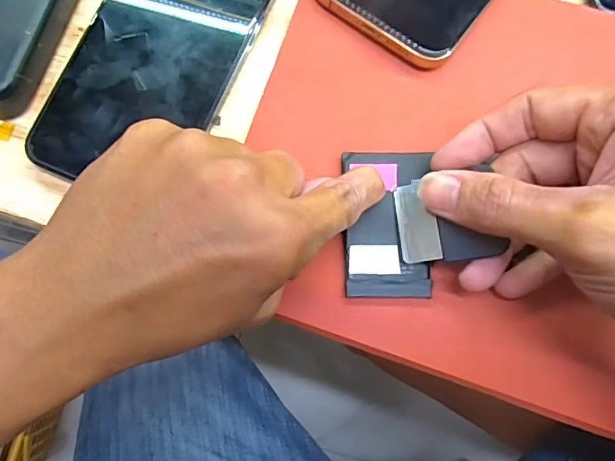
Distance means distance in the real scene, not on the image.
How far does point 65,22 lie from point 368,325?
0.212 m

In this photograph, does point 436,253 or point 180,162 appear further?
point 436,253

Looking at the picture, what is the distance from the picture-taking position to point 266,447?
1.351 feet

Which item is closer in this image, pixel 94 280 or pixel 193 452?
pixel 94 280

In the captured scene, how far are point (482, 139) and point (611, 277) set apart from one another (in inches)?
2.92

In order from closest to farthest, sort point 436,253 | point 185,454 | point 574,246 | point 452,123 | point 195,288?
point 195,288 < point 574,246 < point 436,253 < point 452,123 < point 185,454

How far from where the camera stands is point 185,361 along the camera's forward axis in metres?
0.444

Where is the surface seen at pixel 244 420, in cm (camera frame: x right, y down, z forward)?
(-5.8, 17.0, 41.9)

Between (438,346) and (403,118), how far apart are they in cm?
10.7

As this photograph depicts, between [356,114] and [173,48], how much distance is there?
0.094 meters

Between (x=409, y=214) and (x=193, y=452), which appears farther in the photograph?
(x=193, y=452)

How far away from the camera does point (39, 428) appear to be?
669mm

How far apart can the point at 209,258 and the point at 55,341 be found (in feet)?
0.191

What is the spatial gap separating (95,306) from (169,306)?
23 mm

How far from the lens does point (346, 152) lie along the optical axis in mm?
228

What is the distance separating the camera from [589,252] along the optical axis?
163 millimetres

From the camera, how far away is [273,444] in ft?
1.357

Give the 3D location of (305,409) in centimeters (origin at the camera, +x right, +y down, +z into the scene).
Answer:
(-0.7, 33.3, 88.9)

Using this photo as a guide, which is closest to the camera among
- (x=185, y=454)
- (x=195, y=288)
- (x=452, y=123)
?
(x=195, y=288)

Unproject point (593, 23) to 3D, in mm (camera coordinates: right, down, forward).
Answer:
(141, -103, 258)

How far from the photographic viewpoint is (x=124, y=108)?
0.722ft

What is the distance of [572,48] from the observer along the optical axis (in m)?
0.254

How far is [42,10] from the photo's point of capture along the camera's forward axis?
0.218 metres
